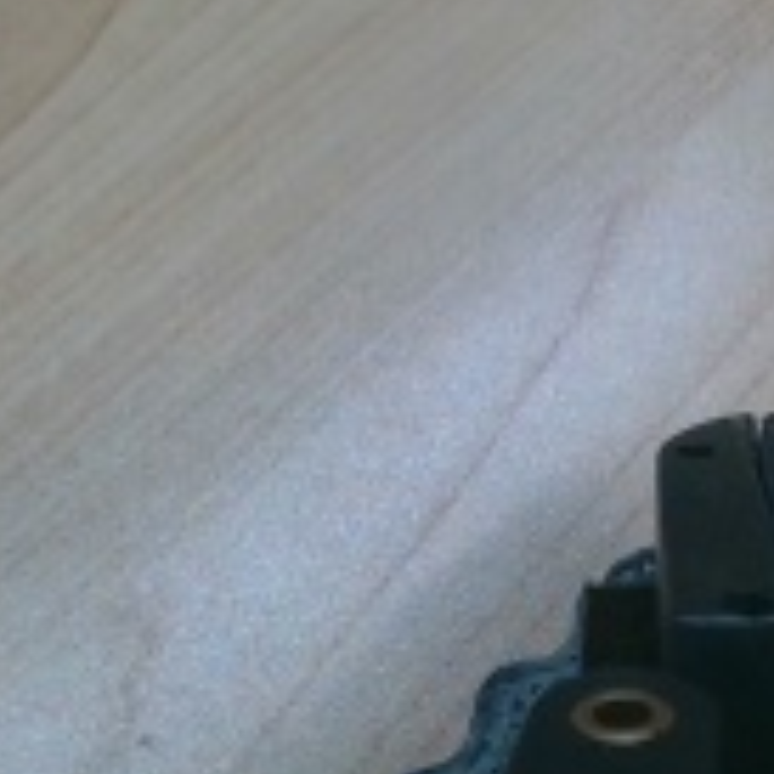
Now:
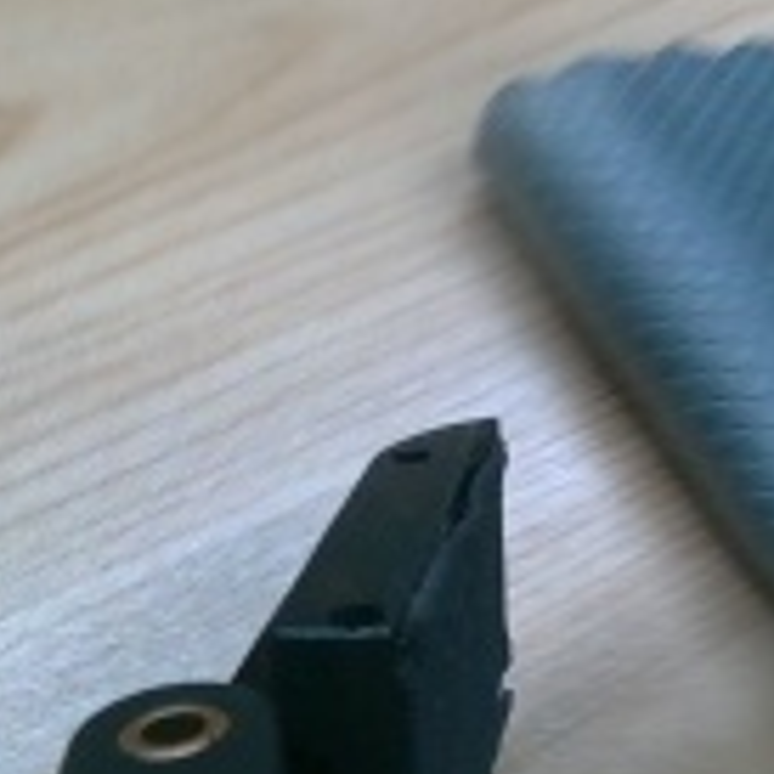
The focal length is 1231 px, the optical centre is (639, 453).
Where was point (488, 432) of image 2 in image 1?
on the gripper
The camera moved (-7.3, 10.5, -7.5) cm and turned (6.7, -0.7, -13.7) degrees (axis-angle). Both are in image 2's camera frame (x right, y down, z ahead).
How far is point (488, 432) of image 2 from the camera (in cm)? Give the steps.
Match in image 1: it moves with the camera, so can't triangulate
Depth ≈ 9.4 cm
